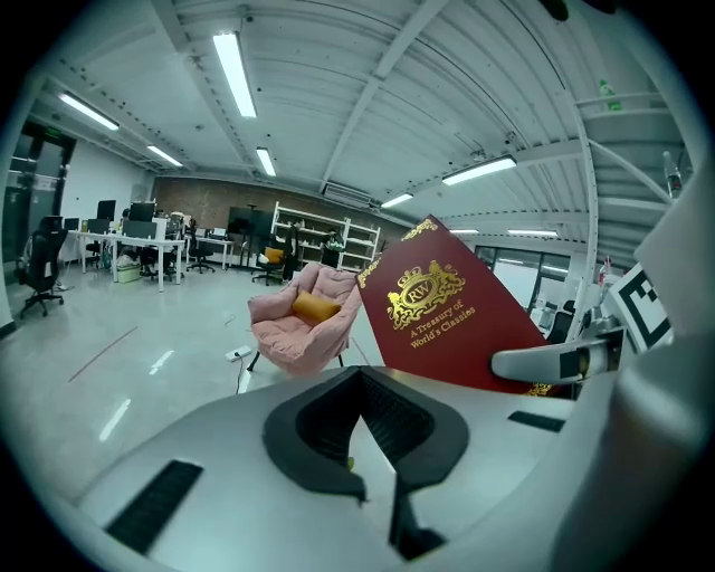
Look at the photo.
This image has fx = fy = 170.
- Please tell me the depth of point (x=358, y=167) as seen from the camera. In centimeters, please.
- 301.0 cm
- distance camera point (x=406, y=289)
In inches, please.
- 8.8 in
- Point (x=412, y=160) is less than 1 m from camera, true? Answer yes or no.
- No
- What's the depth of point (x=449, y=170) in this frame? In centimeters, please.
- 232.6 cm
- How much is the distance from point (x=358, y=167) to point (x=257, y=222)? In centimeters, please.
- 283.8 cm
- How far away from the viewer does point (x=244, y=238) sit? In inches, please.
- 152.1 in
